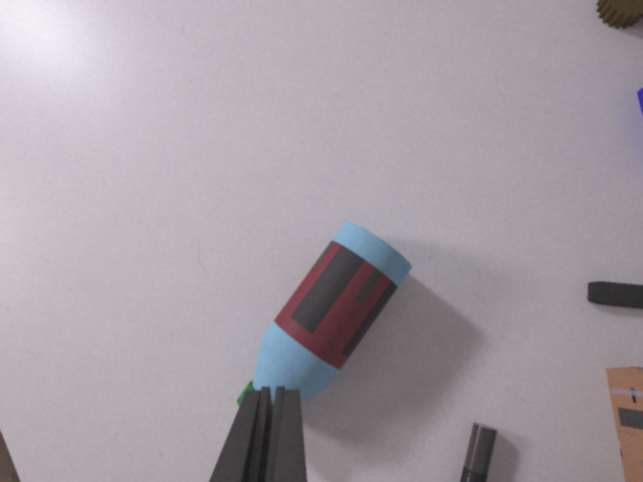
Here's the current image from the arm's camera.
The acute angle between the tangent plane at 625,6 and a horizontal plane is 0°.
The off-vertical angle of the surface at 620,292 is 90°.
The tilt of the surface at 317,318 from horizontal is 3°.
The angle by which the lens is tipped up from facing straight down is 11°.
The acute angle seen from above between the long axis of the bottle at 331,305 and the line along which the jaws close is 53°.
